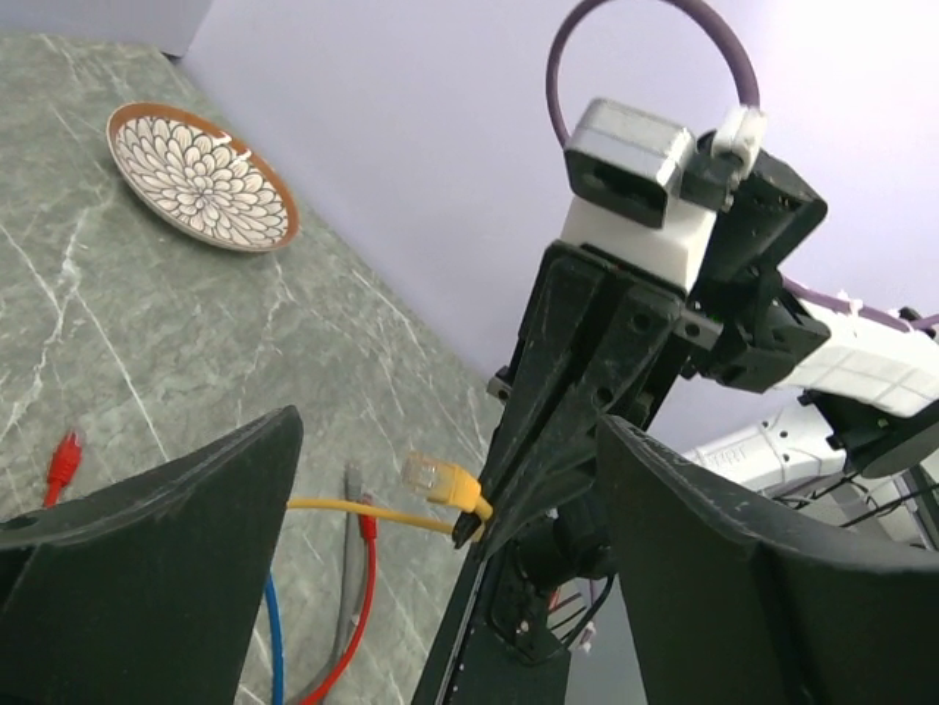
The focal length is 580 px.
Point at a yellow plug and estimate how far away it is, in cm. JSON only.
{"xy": [445, 483], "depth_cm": 18.0}
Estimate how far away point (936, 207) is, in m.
0.642
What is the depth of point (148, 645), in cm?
7.8
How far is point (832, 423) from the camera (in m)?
0.501
